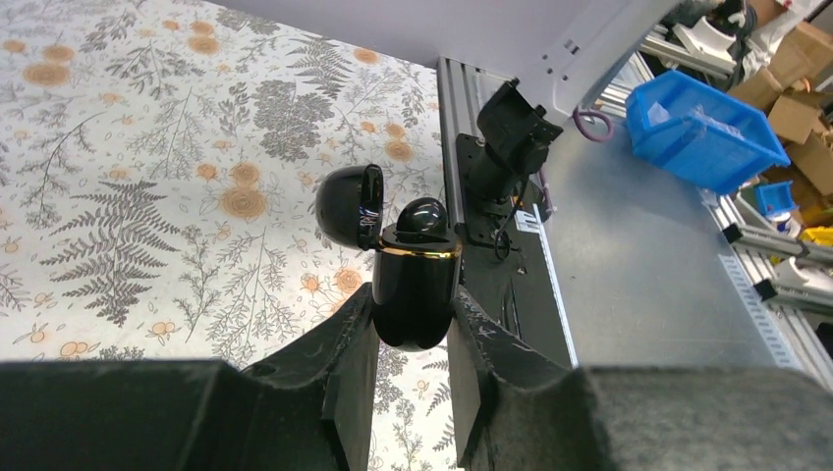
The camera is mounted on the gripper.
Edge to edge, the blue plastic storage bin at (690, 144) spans 183 millimetres.
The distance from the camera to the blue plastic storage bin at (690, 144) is 718 millimetres.
